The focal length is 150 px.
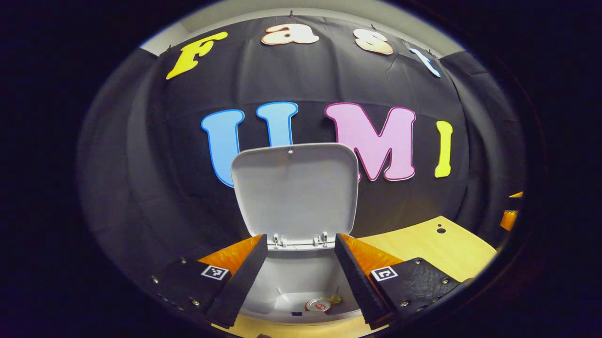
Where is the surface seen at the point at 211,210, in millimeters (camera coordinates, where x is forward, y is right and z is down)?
(531, -378, 178)

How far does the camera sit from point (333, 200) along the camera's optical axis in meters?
0.234

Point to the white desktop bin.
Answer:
(301, 281)

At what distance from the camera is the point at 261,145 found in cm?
46.0

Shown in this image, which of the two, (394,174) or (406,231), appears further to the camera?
(406,231)

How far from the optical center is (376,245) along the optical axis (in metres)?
0.527

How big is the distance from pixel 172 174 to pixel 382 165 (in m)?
0.854

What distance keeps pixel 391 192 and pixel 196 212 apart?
835mm

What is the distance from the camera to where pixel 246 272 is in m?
0.080

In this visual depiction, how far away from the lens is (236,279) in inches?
2.46

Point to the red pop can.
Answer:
(319, 305)

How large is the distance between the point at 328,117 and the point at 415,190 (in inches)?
19.56

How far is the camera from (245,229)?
561 mm

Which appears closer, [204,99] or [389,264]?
[389,264]

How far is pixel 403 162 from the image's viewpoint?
47.0 cm

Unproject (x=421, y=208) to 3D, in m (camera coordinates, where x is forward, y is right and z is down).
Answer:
(0.536, 0.579, 0.193)

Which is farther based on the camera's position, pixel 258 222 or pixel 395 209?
pixel 395 209

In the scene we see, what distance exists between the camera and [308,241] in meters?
0.255

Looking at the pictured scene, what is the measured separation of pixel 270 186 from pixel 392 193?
502 mm
